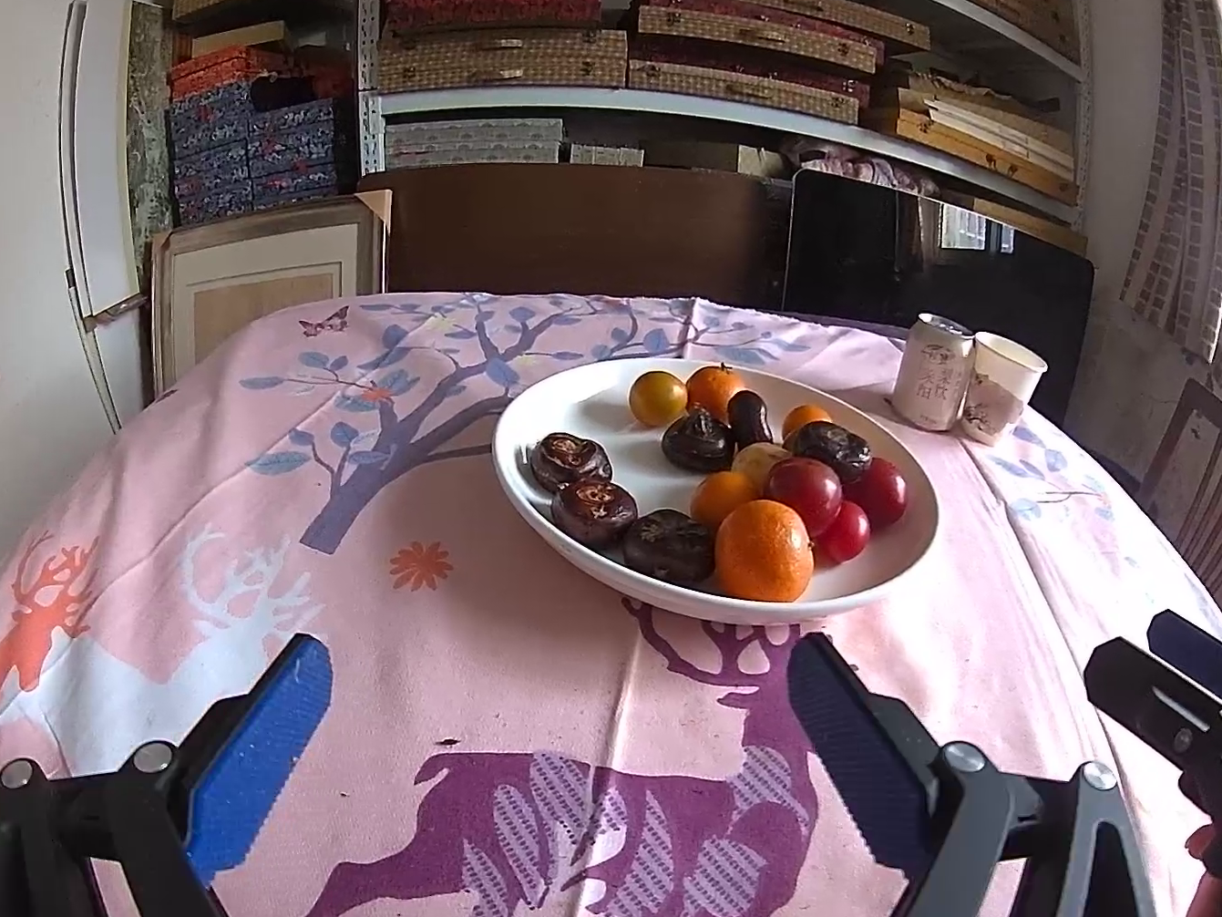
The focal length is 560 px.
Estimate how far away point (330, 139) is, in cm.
106.5
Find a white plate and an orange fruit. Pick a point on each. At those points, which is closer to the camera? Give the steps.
White plate: pixel (583, 400), depth ≈ 37.3 cm
Orange fruit: pixel (760, 548), depth ≈ 21.0 cm
Compare the depths: 21.0 < 37.3
Closer to the camera: orange fruit
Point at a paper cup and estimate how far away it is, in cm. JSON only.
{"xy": [1003, 367], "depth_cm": 34.4}
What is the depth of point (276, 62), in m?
1.067
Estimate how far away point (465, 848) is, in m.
0.154
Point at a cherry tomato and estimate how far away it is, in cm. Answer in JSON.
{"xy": [882, 495], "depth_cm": 26.2}
